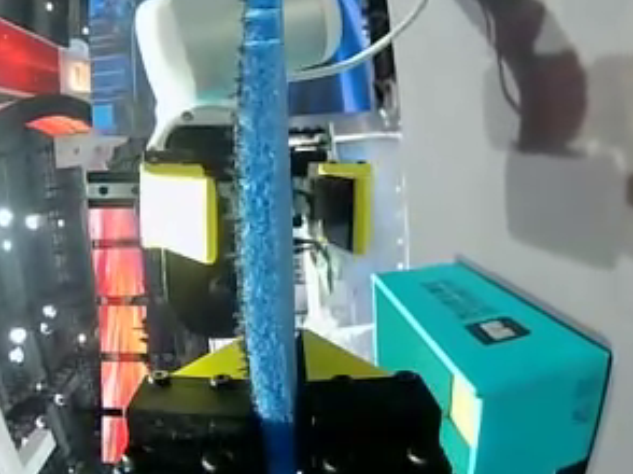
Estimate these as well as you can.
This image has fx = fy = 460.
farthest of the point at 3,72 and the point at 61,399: the point at 61,399
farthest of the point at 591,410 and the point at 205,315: the point at 591,410
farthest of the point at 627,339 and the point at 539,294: the point at 539,294
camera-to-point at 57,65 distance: 208.0 inches
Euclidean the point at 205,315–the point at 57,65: 260.6 inches
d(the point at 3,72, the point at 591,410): 231.3 inches
